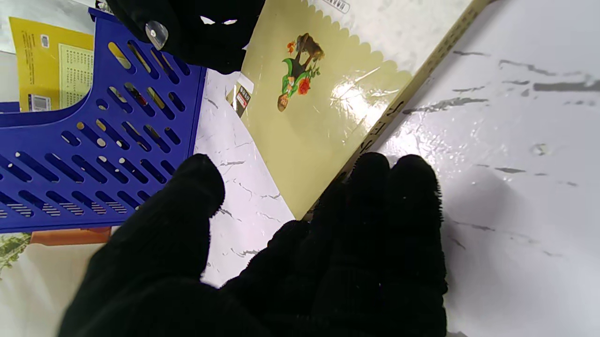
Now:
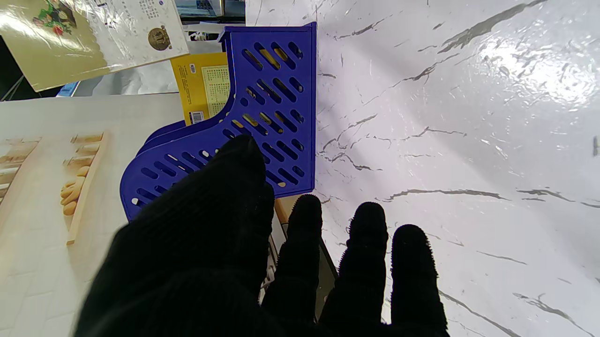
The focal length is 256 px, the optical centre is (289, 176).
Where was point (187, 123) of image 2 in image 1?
[23, 108]
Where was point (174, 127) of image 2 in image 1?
[3, 108]
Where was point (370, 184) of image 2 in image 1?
[229, 232]
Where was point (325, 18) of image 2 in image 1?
hidden
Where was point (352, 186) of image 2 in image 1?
[215, 229]
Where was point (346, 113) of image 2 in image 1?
[221, 149]
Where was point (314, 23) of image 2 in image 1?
hidden
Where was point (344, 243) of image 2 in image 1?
hidden
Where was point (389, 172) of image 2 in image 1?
[246, 226]
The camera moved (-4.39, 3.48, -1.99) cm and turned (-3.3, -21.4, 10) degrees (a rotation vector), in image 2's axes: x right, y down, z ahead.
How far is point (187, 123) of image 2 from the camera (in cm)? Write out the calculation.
Match in image 1: (23, 108)
Lens distortion: too large to triangulate
Estimated depth ≈ 49.6 cm
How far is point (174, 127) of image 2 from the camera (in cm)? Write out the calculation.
Match in image 1: (3, 108)
Lens distortion: too large to triangulate
Estimated depth ≈ 49.6 cm
